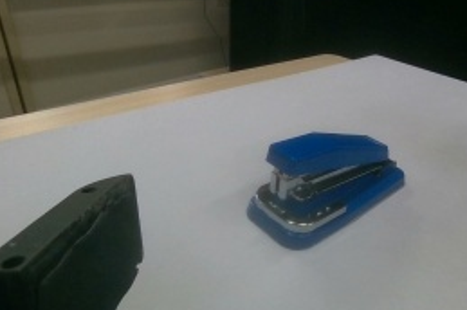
Taking its longest dimension, the blue stapler measures about 11 centimeters.
The real-world width of the blue stapler is close to 7 centimeters.
The depth of the blue stapler is 28 centimeters.
